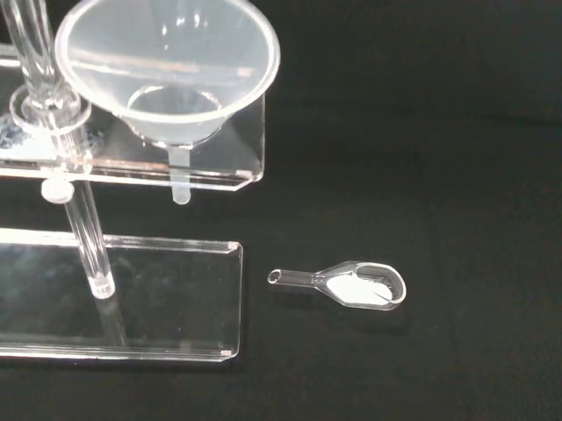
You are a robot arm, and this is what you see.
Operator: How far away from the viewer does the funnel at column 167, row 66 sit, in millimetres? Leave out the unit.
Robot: 253
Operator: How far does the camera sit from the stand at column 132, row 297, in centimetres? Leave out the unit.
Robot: 39.1
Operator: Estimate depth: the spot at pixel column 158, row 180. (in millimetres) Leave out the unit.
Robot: 240
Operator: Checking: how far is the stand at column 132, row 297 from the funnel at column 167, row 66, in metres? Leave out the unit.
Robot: 0.198
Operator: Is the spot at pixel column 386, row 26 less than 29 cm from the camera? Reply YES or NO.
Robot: NO
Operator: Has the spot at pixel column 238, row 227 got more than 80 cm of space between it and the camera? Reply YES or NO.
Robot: NO
